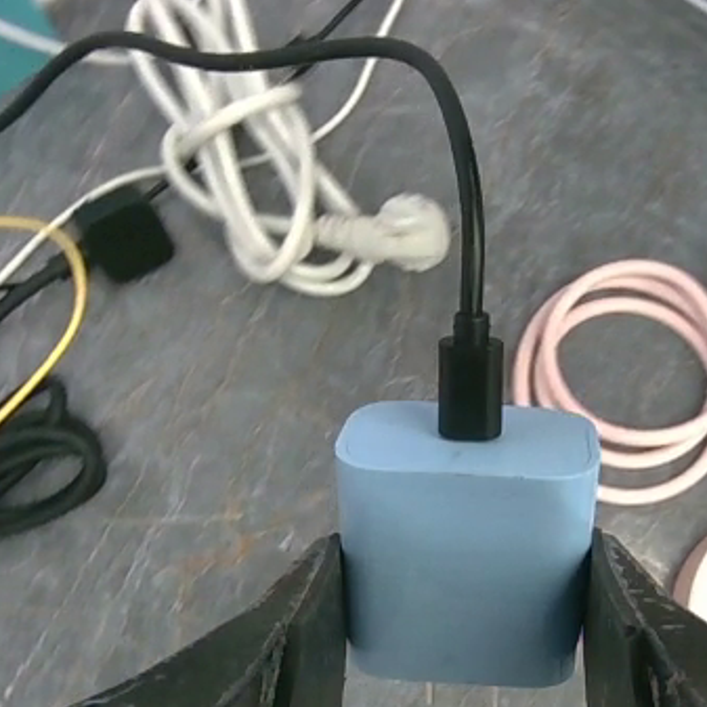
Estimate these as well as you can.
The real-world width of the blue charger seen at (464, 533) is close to 0.039 m.
